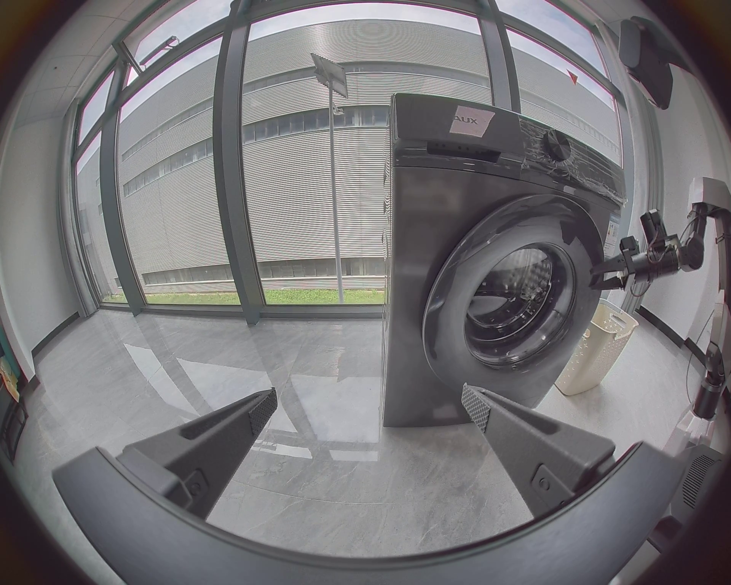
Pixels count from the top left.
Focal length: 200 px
What's the depth of the surface at x=327, y=338 in this frame (centimetres)? Return JSON.
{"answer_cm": 102.8}

Which has the larger depth value, the surface at x=321, y=119 or the surface at x=302, y=285? Return JSON.
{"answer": "surface at x=302, y=285"}

What distance separates the surface at x=219, y=245 from the surface at x=189, y=351 (centimetres)? Return JSON.
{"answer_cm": 67.1}

How far away from the viewer does the surface at x=323, y=280 sit (centimetres)? Return JSON.
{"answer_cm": 119.2}

What depth does the camera see the surface at x=219, y=245 at (centimetres)? Return JSON.
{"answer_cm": 106.7}

i need the depth for the surface at x=189, y=351
Use centimetres. Return JSON.
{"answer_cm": 87.1}

What is the depth value of the surface at x=248, y=375 (centimetres)? Return JSON.
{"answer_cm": 76.8}

